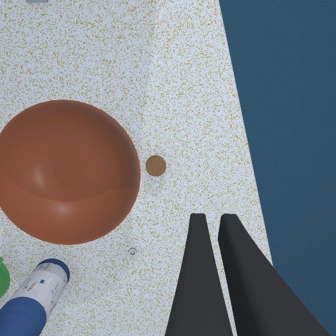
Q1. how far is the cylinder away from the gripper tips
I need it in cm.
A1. 29.9 centimetres

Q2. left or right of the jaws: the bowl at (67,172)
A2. Left

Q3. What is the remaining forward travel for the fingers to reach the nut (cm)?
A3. 23.0 centimetres

